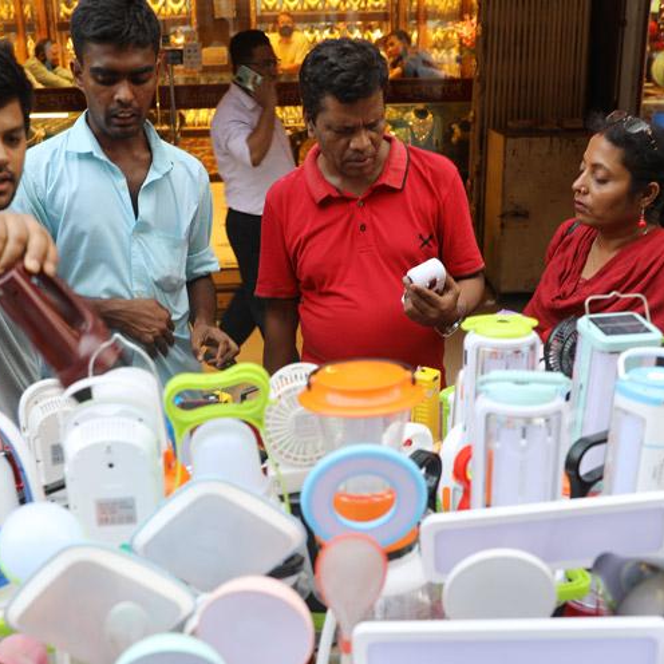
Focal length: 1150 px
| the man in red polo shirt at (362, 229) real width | 0.52m |
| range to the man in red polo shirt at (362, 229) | 2.88m |
